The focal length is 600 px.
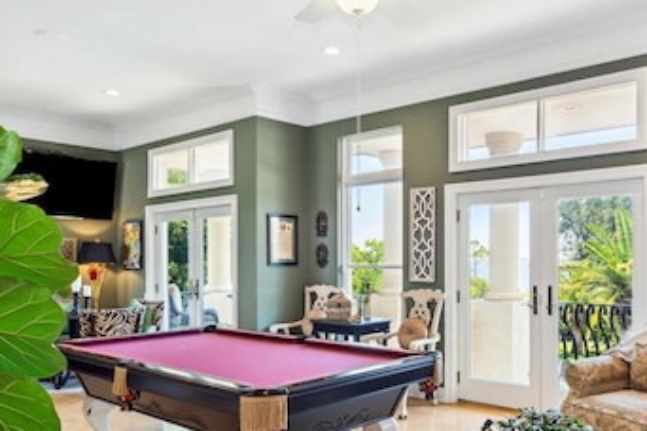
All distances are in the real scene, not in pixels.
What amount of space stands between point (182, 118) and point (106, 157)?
1.75m

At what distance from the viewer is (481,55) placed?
17.2 ft

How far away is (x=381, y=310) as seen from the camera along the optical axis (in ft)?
20.4

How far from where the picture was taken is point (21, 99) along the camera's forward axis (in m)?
7.57

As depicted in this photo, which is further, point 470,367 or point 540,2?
point 470,367

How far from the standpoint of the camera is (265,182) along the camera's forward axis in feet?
21.9

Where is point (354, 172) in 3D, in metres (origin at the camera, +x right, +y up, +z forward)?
(0.36, 0.45, 6.52)

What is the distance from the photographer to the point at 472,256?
5.36m

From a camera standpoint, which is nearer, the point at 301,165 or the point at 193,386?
the point at 193,386

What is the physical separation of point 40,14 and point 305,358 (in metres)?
3.37

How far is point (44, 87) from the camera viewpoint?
278 inches

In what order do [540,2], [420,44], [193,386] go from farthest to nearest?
1. [420,44]
2. [540,2]
3. [193,386]

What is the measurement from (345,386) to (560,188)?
9.56 ft

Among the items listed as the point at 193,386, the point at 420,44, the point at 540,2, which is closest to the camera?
the point at 193,386

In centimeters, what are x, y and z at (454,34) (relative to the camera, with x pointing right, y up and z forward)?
(107, 144, 483)

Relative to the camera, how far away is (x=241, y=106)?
683 centimetres

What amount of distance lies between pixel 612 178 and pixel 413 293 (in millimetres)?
2098

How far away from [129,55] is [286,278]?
2.66 metres

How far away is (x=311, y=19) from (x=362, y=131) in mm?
2762

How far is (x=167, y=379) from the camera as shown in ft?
9.72

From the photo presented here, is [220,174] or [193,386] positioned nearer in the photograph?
[193,386]

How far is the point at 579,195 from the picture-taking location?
15.2 ft

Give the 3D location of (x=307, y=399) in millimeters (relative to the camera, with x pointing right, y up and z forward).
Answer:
(-63, -806, 2603)
